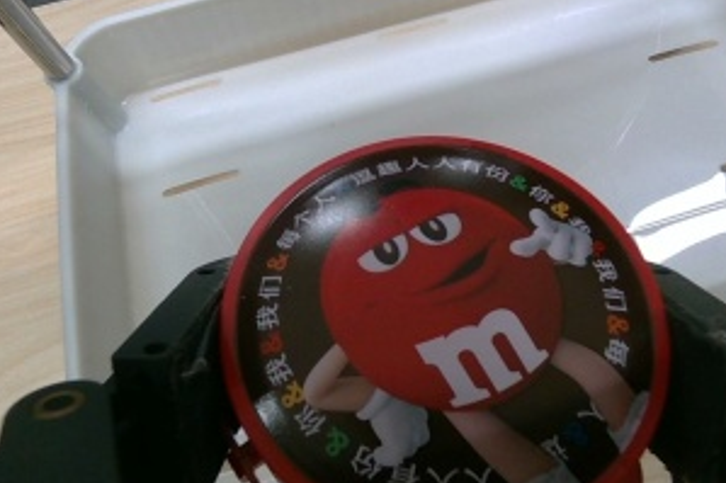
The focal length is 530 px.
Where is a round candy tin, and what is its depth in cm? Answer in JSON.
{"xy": [445, 348], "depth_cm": 7.6}
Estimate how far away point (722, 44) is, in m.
0.25
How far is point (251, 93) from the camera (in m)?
0.25
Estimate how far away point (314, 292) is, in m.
0.08
